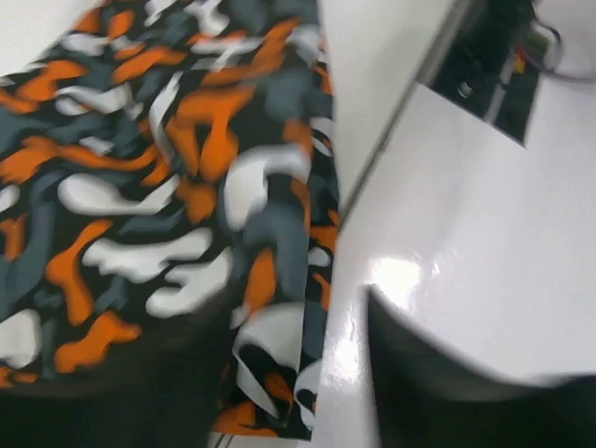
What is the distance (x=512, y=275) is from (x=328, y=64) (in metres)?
0.259

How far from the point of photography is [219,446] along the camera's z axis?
27.7 cm

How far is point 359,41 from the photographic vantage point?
49.0 centimetres

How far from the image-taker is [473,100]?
19.20 inches

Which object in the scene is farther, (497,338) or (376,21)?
(376,21)

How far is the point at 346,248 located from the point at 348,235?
0.012 m

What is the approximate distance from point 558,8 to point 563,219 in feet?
1.118

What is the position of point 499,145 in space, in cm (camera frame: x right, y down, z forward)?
(20.0, -7.8, 46.6)

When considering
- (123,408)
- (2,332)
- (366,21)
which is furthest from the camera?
(366,21)

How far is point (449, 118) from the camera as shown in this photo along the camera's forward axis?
1.527 feet

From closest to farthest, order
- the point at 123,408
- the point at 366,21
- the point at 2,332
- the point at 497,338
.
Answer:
the point at 123,408 < the point at 2,332 < the point at 497,338 < the point at 366,21

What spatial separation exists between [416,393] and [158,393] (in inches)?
1.72

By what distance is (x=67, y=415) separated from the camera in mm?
52

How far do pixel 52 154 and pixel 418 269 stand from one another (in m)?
0.281

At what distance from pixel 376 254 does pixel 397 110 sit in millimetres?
163

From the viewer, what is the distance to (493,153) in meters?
0.459

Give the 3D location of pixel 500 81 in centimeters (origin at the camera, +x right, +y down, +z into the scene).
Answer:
(22.1, -15.6, 51.4)

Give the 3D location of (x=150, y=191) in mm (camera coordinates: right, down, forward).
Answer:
(-107, -23, 336)

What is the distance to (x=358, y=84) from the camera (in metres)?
0.459

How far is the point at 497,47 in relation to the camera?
489mm

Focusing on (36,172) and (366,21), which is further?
(366,21)

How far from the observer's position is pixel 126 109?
1.183ft

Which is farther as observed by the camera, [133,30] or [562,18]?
[562,18]
